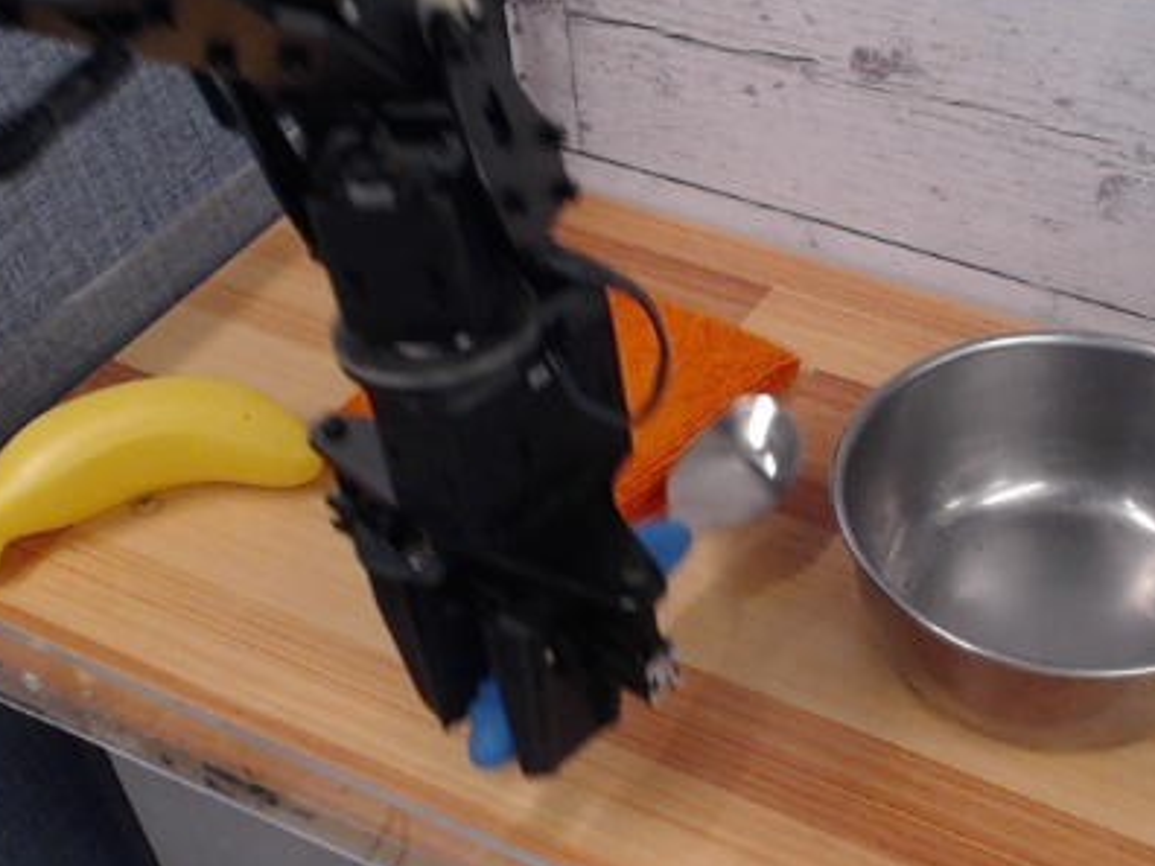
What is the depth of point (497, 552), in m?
0.362
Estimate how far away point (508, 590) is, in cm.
38.0
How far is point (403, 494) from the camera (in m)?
0.371
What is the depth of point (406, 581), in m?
0.390
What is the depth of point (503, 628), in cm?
37.1
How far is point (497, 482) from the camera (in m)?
0.358
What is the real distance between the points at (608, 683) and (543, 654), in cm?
3.9
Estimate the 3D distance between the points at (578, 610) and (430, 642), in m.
0.051
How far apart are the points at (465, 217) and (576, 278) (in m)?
0.040
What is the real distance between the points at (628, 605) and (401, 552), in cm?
6.9
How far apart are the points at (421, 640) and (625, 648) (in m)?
0.062
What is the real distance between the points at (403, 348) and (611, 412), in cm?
5.4
